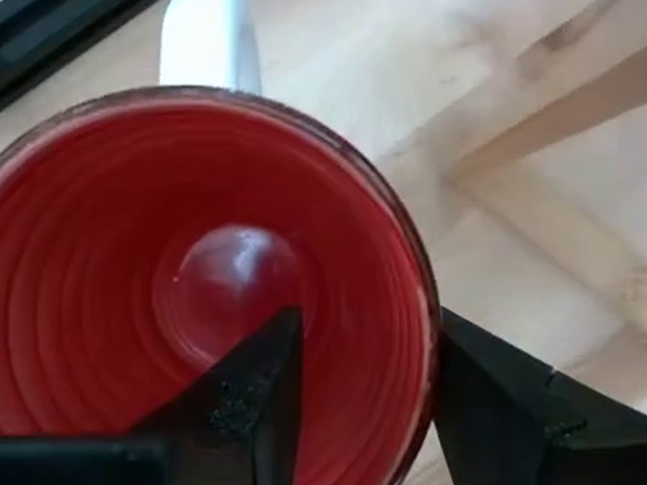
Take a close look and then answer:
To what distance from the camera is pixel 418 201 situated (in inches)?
7.64

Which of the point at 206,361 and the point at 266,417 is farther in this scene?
the point at 206,361

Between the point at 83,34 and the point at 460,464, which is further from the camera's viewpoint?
the point at 83,34

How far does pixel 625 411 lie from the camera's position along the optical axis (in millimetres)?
64

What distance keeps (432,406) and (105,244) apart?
75mm

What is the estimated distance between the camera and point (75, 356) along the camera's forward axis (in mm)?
109

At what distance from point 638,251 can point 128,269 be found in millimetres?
180

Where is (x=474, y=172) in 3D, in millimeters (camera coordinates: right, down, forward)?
(56, -26, 195)

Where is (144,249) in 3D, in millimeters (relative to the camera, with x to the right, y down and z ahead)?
(-41, 2, 119)

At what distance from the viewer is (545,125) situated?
19.6 centimetres

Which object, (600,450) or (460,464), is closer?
(600,450)

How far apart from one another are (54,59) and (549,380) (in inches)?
7.84

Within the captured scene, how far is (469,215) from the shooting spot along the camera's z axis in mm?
195

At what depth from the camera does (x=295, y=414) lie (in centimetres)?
8.8

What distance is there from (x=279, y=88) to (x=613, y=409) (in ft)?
0.523

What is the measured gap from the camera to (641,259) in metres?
0.196

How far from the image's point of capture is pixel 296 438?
0.089 meters

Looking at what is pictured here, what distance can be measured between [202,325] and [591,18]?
0.183m

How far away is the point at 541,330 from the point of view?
0.634 feet

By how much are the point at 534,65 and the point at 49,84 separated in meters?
0.182

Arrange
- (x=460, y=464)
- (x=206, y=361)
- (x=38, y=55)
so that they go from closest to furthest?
(x=460, y=464) → (x=206, y=361) → (x=38, y=55)

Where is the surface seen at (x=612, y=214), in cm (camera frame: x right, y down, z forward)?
(10.8, -1.1, 19.7)

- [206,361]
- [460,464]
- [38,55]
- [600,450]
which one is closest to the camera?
[600,450]
